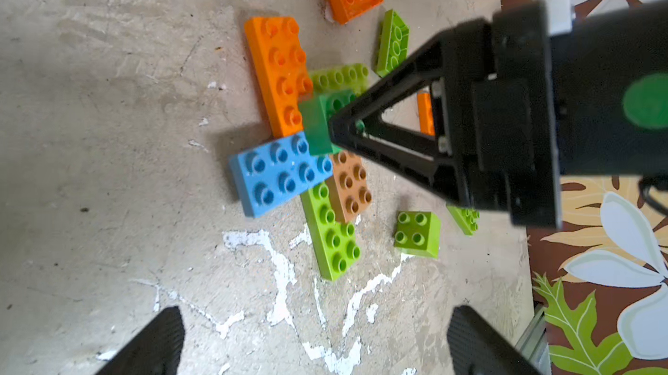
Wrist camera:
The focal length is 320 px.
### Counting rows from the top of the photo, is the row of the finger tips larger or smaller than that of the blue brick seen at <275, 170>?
larger

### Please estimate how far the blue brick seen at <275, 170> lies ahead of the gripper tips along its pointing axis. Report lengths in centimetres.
8.6

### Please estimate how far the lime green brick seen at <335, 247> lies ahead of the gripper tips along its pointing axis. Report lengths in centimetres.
9.7

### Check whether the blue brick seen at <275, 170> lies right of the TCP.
no

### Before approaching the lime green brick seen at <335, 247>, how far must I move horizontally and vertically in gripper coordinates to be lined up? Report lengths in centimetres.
1.0 to the right, then 6.4 down

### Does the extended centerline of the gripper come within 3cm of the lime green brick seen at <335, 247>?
no

